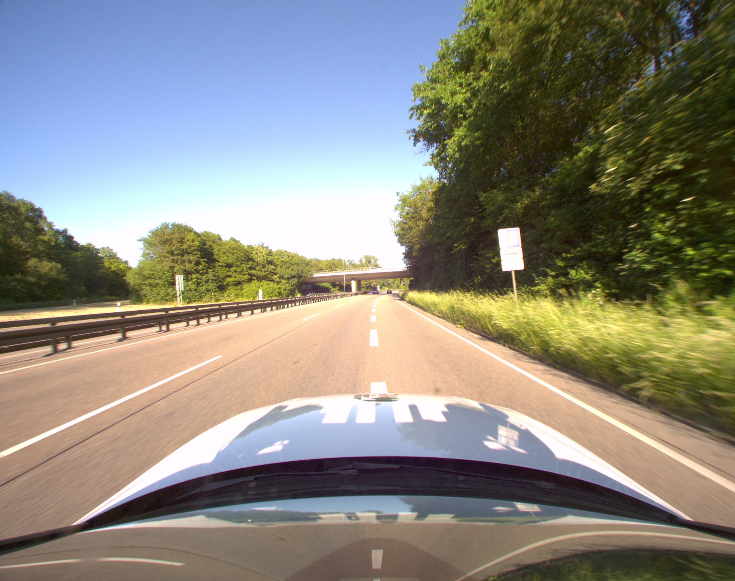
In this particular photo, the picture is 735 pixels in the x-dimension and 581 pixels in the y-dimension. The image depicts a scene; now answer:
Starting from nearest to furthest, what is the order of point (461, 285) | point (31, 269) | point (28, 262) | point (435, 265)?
point (461, 285) < point (435, 265) < point (31, 269) < point (28, 262)

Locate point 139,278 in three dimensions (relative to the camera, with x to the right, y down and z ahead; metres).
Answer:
(-41.84, -1.81, 49.36)

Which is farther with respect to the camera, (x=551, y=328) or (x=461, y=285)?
(x=461, y=285)

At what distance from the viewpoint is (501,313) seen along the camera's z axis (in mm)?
7788

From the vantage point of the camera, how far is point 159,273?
52.0 meters

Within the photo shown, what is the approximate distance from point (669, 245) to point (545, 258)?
455 centimetres

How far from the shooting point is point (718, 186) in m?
6.01

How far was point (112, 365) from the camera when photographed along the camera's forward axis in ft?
18.8

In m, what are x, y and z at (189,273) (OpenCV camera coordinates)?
(-42.47, -3.52, 63.90)

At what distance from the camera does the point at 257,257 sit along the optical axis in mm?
75569

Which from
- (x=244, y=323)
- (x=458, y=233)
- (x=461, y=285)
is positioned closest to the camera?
(x=244, y=323)

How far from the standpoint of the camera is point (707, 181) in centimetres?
593

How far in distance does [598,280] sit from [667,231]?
7.54ft

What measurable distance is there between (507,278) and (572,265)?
478cm

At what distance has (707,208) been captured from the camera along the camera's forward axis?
577cm

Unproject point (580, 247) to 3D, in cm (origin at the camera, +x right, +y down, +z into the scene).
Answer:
(700, -138, 928)

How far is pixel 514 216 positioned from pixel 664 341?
1152cm

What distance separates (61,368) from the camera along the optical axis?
18.4 ft

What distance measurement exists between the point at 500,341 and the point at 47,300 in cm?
7442

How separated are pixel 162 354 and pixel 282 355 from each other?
3.04 m

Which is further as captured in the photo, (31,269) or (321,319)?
(31,269)

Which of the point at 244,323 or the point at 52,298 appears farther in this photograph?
the point at 52,298

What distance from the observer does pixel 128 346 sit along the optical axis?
25.1 feet
